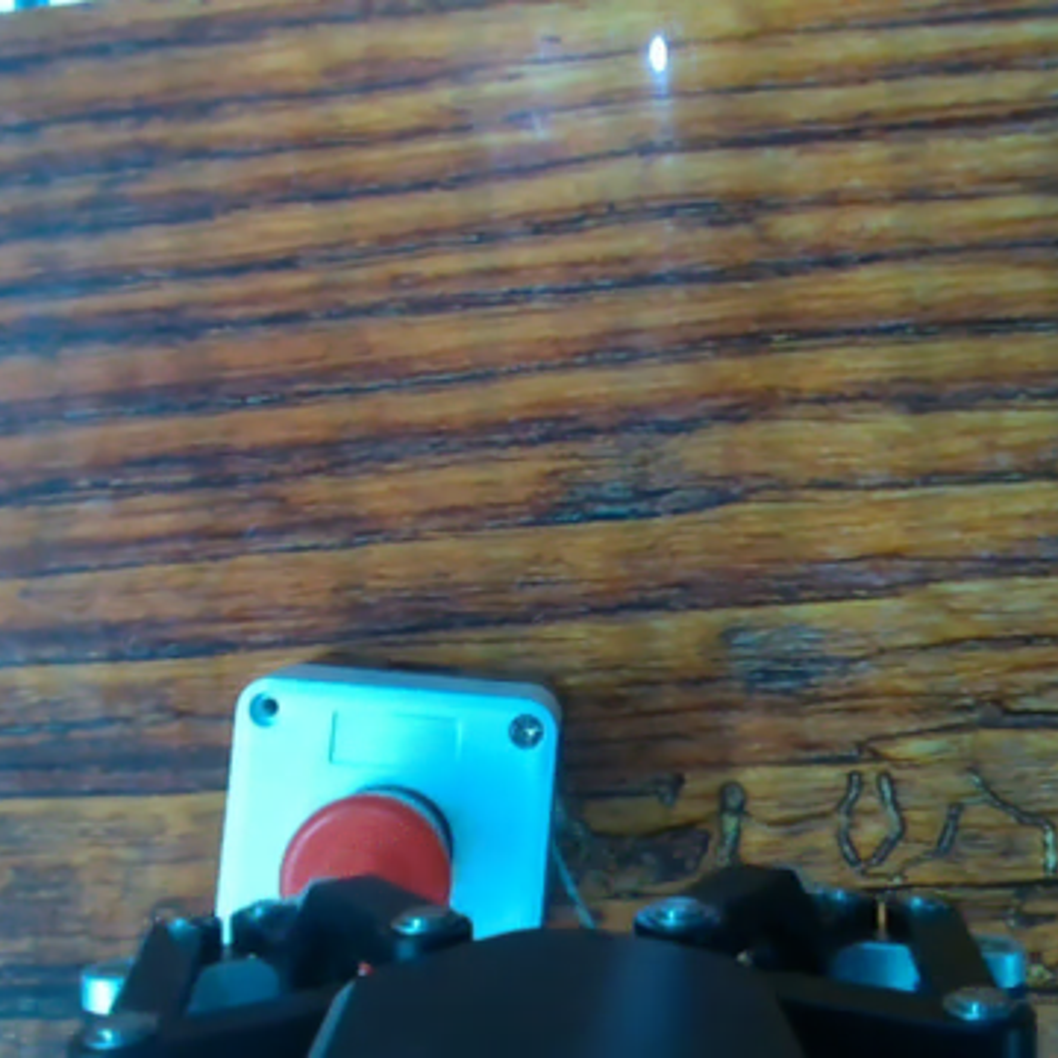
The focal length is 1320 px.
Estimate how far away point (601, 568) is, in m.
0.359
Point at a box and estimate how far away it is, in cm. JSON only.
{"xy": [398, 756], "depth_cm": 28.9}
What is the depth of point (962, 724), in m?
0.357
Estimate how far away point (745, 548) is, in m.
0.359
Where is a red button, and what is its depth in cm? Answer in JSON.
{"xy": [362, 847], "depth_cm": 25.8}
